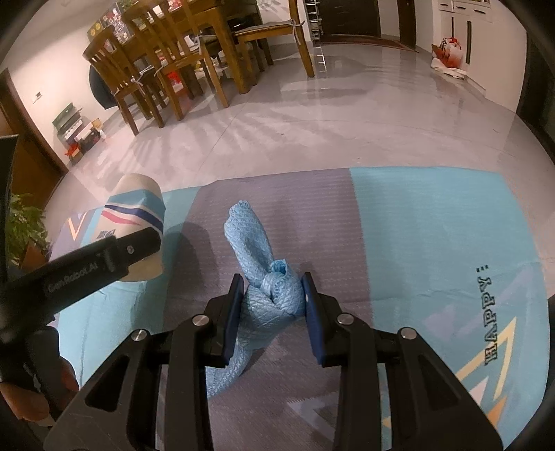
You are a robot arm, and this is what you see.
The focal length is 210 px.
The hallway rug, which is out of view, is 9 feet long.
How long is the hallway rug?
9 feet
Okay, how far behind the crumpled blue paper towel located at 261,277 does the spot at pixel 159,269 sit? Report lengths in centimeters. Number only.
4.1
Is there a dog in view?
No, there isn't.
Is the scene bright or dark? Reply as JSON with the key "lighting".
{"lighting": "bright"}
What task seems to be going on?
A gripper seems to be picking up or placing a crumpled light blue cloth or paper.
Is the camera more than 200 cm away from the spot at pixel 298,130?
Nope
